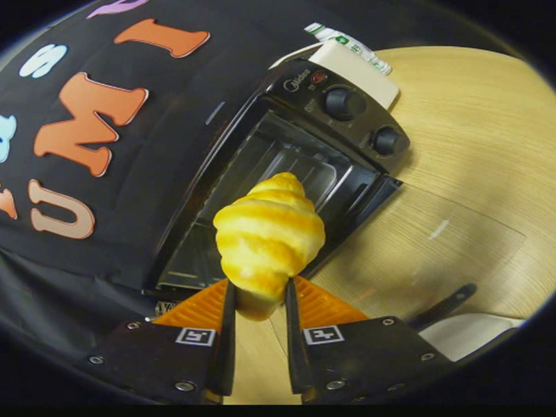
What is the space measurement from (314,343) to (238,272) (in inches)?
2.76

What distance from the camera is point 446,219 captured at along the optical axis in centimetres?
17.2

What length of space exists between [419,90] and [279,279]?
363 millimetres

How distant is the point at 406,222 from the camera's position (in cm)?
21.1

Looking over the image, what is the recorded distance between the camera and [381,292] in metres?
0.195

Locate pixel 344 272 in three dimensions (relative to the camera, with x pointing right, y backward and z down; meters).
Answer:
(0.078, -0.249, 0.085)

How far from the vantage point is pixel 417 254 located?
0.184 meters

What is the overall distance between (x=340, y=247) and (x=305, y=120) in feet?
0.581

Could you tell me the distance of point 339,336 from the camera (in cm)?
6.7

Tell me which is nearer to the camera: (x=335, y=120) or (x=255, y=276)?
(x=255, y=276)

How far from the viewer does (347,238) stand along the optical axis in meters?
0.268

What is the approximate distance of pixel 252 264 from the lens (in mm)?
122

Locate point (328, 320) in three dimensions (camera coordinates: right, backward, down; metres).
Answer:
(0.023, -0.085, 0.055)

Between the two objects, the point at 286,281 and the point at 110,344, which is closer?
the point at 110,344

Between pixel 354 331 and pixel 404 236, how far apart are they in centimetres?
17.1

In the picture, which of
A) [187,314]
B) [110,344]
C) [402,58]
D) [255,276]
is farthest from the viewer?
[402,58]

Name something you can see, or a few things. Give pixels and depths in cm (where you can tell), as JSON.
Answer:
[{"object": "white box", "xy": [359, 71]}, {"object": "black toaster oven", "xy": [320, 106], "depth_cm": 17.5}, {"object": "golden croissant", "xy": [267, 237], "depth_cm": 12.7}, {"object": "wooden table", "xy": [498, 137]}]

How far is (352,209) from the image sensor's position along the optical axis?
251 millimetres
